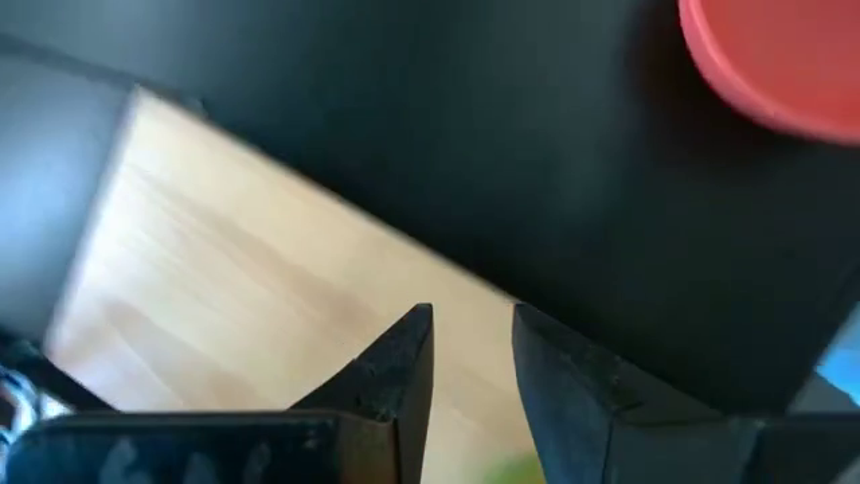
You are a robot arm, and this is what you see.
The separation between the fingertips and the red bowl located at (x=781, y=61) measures 208 millimetres.
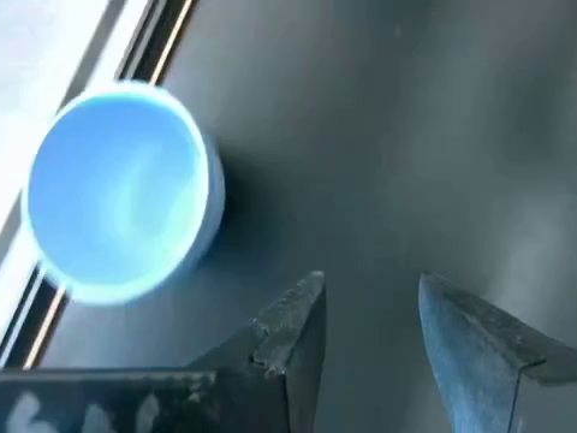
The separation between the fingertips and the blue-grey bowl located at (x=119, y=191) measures 291 millimetres.
